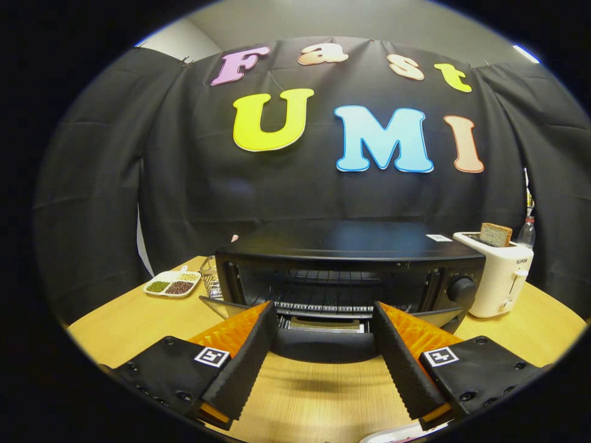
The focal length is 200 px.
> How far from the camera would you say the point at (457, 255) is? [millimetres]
~163 millimetres
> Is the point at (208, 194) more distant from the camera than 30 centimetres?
Yes
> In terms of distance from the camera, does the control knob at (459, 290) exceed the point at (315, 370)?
No
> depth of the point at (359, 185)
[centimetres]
~62.7 centimetres
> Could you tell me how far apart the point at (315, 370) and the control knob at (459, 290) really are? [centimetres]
~21.6 centimetres
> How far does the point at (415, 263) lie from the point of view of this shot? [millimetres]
~170 millimetres
